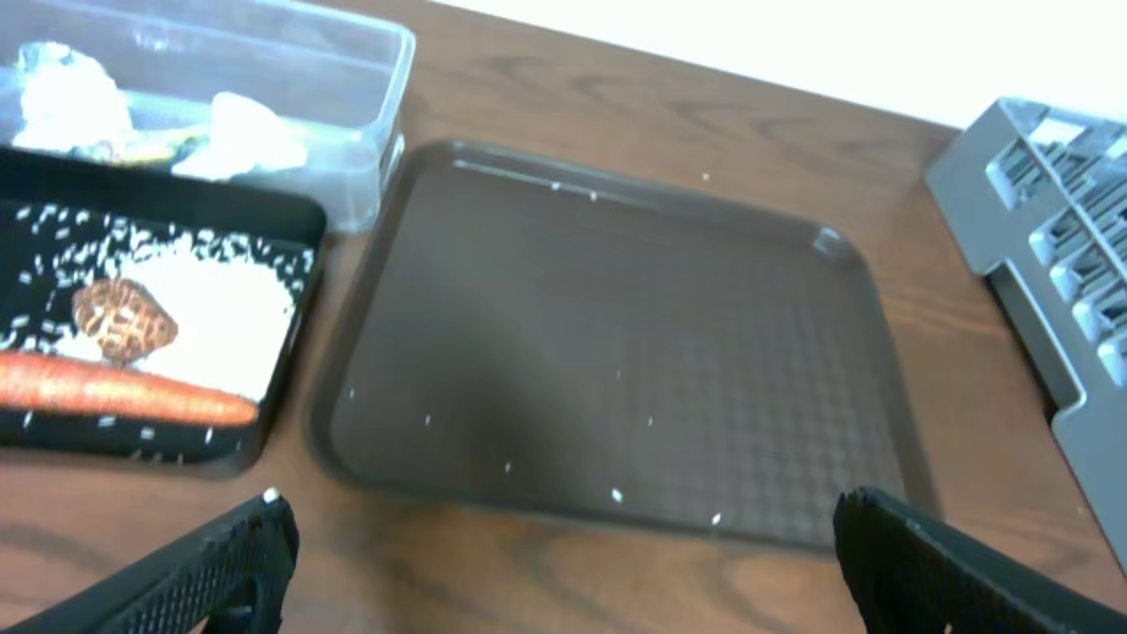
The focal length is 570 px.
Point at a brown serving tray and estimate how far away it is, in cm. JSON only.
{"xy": [611, 358], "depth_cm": 40.2}
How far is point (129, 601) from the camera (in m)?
0.061
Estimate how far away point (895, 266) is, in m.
0.534
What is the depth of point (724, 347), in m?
0.430
